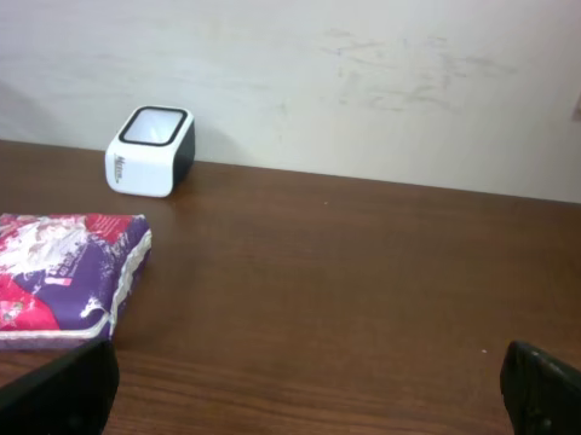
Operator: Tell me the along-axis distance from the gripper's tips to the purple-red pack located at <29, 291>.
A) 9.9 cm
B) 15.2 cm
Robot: B)
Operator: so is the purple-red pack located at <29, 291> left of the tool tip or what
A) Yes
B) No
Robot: A)
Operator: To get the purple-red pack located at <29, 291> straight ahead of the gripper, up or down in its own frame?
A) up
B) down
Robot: B)
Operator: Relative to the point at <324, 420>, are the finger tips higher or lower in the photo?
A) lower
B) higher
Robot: B)
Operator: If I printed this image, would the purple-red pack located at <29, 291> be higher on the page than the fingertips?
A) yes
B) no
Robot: A)
